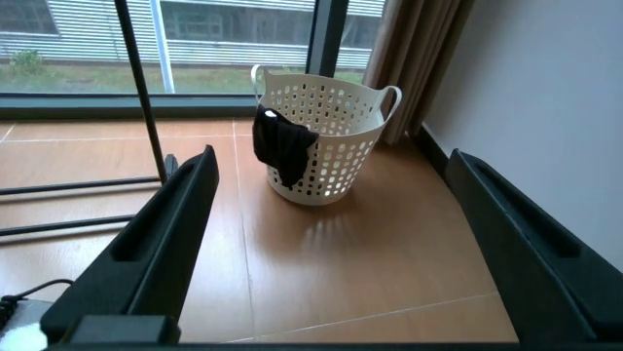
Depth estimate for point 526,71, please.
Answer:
91.5 centimeters.
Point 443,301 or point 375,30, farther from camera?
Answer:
Point 375,30.
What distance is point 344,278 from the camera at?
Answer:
88.2 centimeters.
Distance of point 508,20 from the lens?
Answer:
96.0 centimeters.
